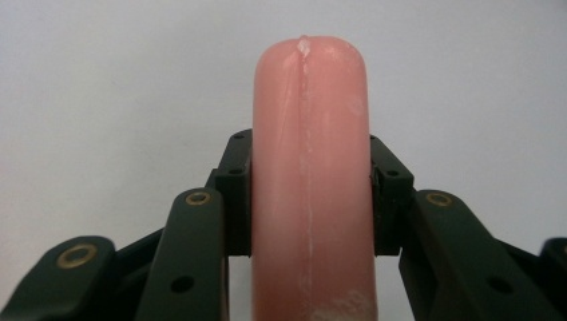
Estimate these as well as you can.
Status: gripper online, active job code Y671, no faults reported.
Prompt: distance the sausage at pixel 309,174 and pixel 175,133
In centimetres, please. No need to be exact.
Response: 11 centimetres

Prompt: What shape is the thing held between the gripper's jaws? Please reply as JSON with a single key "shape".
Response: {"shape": "long cylinder with a rounded end"}

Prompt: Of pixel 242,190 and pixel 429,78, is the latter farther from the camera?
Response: yes

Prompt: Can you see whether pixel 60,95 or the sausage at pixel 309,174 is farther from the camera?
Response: pixel 60,95

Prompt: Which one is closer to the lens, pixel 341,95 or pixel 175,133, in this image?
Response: pixel 341,95

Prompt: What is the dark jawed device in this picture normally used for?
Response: Gripping and picking up objects

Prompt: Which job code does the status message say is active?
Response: Y671

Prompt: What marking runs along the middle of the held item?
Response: A thin, pale lengthwise seam

